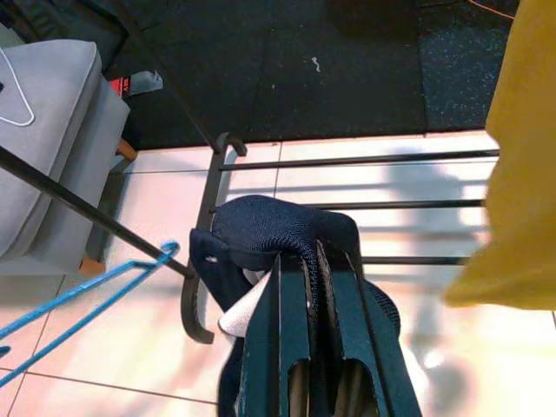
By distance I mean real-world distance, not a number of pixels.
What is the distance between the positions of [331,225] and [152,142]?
104.4 cm

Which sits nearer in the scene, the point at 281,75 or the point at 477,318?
the point at 477,318

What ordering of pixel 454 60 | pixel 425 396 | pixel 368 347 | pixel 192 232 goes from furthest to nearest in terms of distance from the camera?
pixel 454 60, pixel 425 396, pixel 192 232, pixel 368 347

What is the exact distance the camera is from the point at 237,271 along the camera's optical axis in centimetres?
14.0

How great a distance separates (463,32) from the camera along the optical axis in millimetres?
968

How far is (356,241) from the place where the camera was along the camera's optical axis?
0.490 feet

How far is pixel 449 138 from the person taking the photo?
2.766 feet

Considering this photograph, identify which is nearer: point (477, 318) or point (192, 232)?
point (192, 232)

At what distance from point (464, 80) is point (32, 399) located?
1.29m

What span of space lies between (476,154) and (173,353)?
30.93 inches

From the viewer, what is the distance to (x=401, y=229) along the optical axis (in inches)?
30.94

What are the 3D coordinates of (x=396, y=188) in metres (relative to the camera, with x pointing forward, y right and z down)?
(0.821, 0.277, -0.038)

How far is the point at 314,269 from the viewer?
0.319ft

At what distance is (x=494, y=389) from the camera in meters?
0.63

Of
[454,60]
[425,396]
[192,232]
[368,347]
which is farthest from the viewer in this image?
[454,60]

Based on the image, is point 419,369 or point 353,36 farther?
point 353,36

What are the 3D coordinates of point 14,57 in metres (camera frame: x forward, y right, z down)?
(0.809, -0.604, -0.339)

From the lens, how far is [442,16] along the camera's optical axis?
1.01m

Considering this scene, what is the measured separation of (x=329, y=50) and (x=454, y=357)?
0.87m

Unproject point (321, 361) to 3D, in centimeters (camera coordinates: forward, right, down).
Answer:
(7.4, 0.9, 3.3)

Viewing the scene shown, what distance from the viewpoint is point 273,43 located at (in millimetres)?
1145

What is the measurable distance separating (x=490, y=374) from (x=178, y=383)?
612 millimetres

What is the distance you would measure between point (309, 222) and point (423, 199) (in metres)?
0.75
